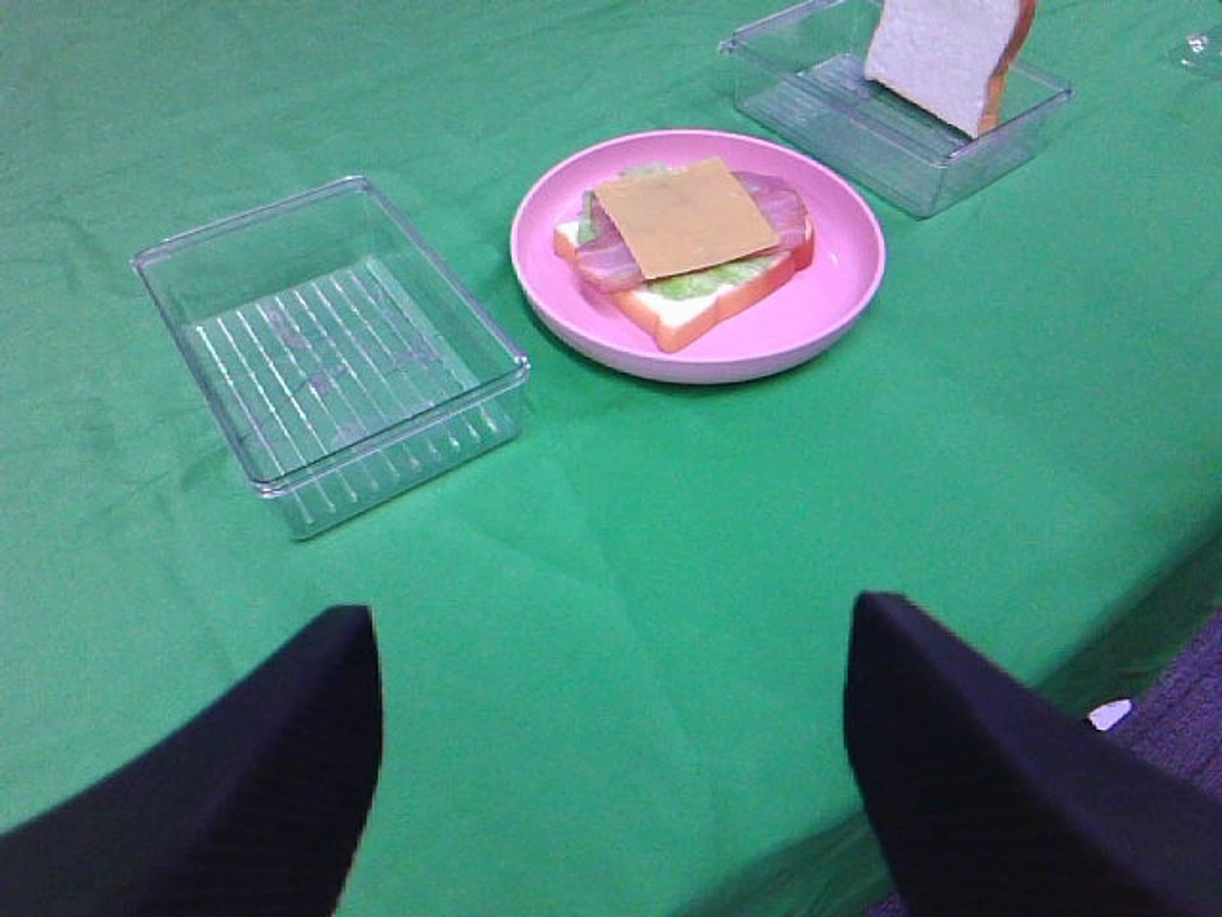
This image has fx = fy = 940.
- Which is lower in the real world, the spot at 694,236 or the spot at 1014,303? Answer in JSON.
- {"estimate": "spot at 1014,303"}
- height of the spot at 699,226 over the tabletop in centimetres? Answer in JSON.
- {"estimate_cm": 3.5}
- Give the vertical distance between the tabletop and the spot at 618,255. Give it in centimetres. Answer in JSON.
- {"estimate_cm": 3.2}
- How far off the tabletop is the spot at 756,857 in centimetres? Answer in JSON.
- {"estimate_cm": 0.0}
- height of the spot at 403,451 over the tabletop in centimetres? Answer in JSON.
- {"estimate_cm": 3.0}
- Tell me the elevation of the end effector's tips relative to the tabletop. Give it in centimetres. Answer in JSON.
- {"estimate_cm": 25.1}
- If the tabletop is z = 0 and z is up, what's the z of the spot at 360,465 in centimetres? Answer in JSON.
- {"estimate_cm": 3.5}
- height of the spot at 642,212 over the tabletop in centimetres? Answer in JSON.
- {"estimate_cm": 3.5}
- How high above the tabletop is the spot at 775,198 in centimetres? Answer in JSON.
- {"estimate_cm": 3.7}
